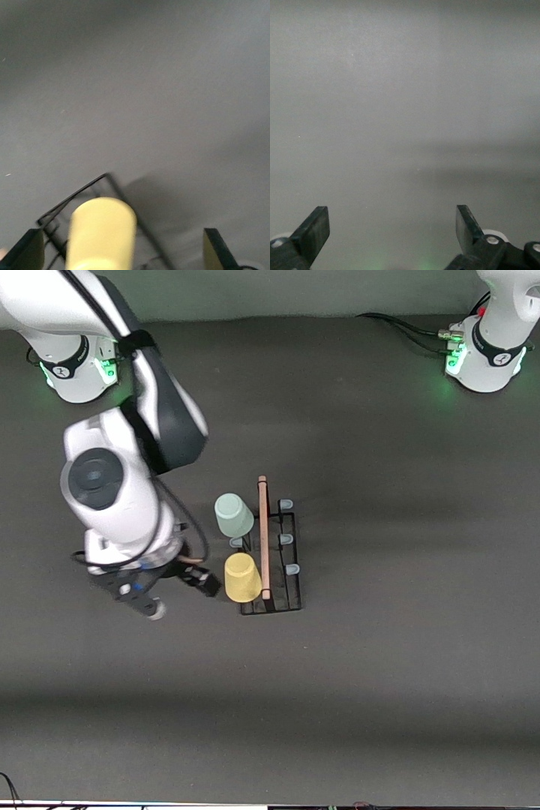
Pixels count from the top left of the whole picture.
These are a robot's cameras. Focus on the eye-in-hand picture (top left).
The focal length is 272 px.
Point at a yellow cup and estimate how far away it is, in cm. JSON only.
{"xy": [98, 257], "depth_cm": 24.6}
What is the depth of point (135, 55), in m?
0.36
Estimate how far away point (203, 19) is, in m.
0.35
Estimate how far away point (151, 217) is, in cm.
39.5
